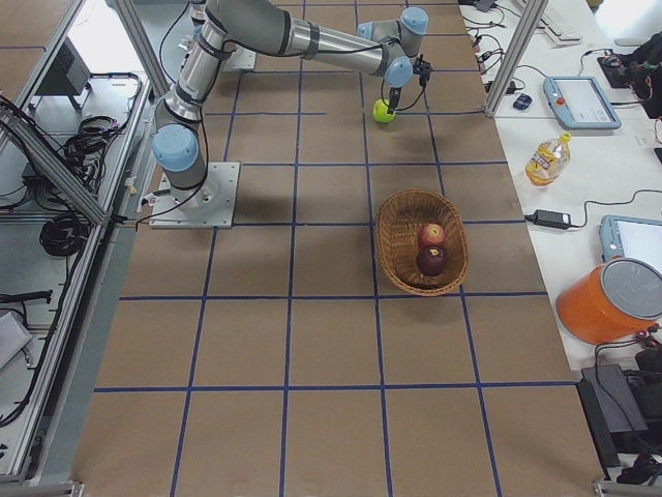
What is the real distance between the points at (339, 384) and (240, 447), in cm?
27.0
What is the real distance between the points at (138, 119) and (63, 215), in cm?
74.2
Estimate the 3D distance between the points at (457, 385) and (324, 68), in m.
1.263
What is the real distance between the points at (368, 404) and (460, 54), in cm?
142.1
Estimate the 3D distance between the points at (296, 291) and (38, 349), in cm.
132.6
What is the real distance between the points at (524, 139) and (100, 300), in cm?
207.4
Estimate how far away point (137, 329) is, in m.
1.019
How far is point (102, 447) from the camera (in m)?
0.878
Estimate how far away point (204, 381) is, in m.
0.954
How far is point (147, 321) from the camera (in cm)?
102.8
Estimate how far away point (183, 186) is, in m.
1.117
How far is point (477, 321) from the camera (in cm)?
102.5
